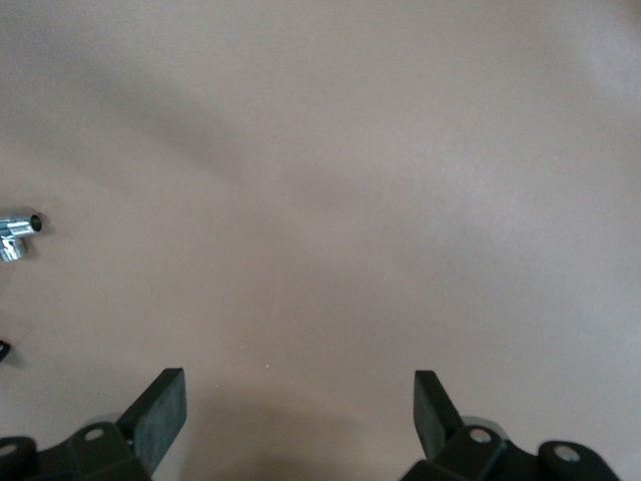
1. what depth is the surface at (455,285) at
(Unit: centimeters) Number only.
39.8
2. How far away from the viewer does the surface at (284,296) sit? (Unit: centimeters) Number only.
38.3
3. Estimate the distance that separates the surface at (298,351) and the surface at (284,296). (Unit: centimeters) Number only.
6.8
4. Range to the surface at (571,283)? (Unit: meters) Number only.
0.412
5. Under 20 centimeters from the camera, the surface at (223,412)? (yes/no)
no
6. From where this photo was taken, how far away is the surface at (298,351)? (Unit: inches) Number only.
16.1
